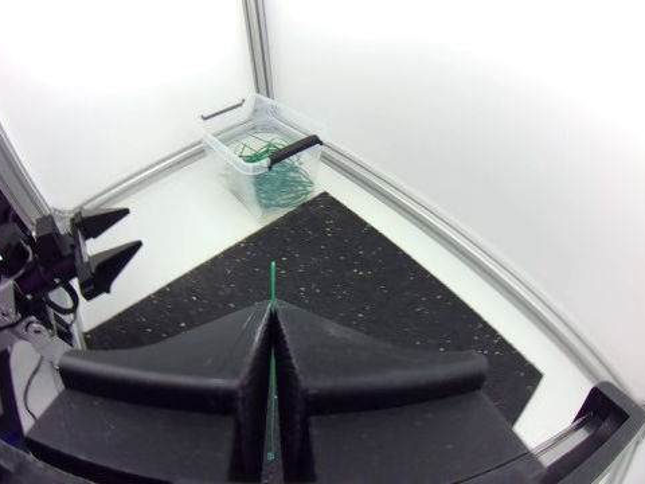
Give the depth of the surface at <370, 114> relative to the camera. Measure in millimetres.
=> 618mm
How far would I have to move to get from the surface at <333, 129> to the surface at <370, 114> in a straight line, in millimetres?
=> 140mm
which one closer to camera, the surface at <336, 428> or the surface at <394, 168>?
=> the surface at <336, 428>
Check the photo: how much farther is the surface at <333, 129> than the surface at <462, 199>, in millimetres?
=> 180mm
